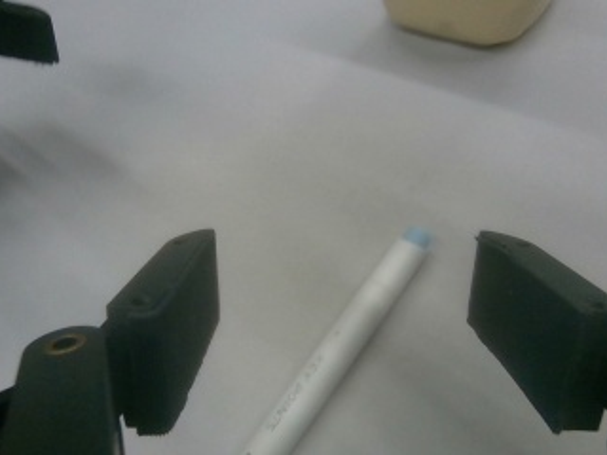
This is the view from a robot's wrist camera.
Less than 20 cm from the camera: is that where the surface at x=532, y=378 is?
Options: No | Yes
Yes
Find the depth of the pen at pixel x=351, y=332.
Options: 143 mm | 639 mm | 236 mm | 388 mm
143 mm
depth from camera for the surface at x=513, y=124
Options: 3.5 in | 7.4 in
7.4 in
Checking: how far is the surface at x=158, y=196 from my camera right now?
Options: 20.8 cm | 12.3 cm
20.8 cm
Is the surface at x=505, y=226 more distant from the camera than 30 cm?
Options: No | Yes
No
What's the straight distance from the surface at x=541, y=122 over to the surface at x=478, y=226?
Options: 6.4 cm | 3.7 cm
6.4 cm
